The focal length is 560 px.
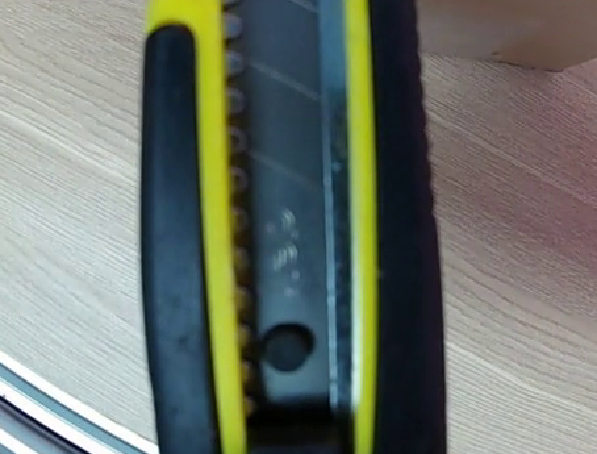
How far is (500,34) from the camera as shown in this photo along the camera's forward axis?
6.92 inches

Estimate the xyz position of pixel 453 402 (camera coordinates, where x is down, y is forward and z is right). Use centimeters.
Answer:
(8.0, 23.5, 7.0)

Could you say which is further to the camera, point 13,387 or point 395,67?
point 13,387

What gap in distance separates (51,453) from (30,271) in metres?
0.094

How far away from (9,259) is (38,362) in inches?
1.94

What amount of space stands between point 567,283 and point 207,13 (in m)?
0.228

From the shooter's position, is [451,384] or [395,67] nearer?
[395,67]

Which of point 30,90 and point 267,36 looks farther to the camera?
point 30,90

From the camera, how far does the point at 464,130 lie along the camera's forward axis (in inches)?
8.77

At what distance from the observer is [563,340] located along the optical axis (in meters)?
0.234

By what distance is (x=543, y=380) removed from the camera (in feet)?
0.773

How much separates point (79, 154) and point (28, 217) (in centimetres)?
3.8

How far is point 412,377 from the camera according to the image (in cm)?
5.3

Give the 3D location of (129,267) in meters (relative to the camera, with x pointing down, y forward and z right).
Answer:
(0.018, 0.226, -0.071)

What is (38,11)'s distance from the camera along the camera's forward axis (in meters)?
0.213

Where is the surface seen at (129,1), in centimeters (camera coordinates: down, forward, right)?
(-9.6, 21.4, -7.2)

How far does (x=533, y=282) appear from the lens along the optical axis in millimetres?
230

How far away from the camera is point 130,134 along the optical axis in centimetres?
22.0

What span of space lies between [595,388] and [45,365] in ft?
0.871

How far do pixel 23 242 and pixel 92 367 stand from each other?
0.210 feet

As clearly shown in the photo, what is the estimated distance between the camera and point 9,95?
8.53 inches
